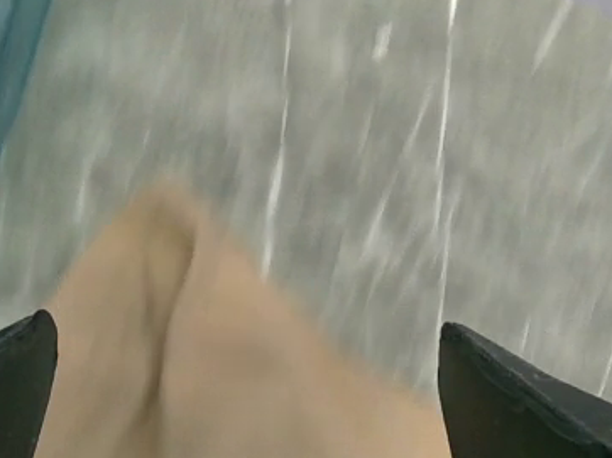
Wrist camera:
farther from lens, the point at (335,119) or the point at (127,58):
The point at (335,119).
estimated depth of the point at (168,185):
30.4cm.
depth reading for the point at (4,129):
20.8cm.
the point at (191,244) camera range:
30.7cm.
